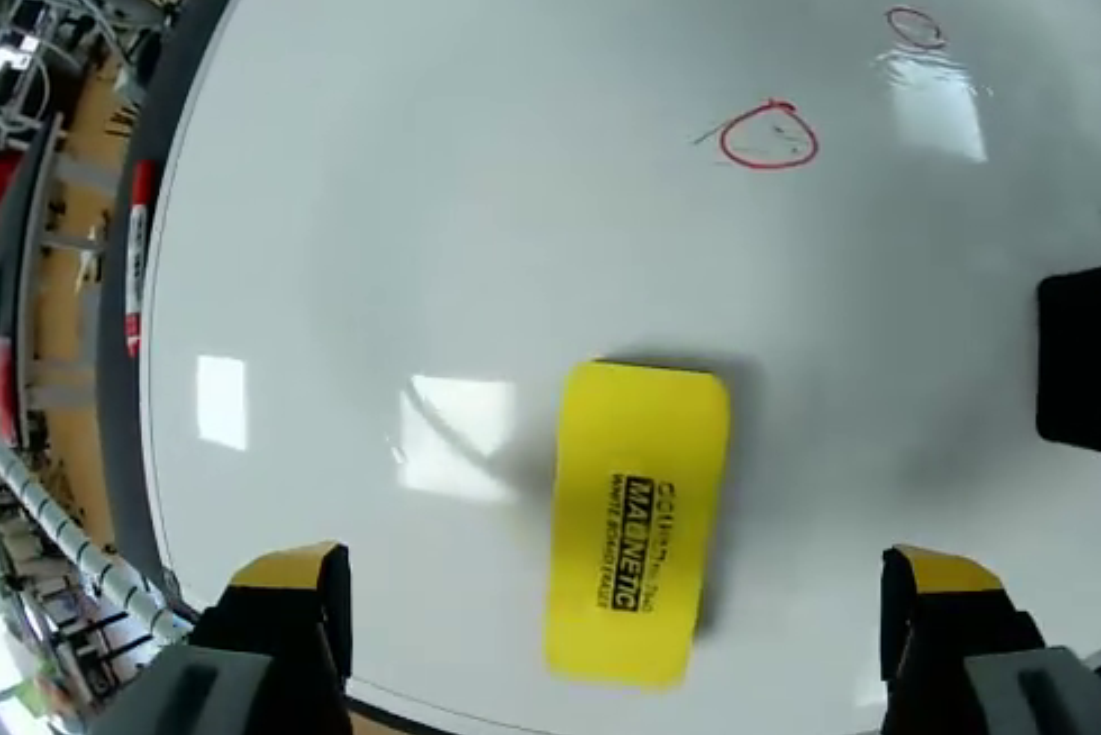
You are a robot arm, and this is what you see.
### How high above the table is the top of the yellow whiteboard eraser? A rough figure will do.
3 cm.

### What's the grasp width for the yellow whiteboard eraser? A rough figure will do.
5 cm.

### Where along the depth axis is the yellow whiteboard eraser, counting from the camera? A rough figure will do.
13 cm.

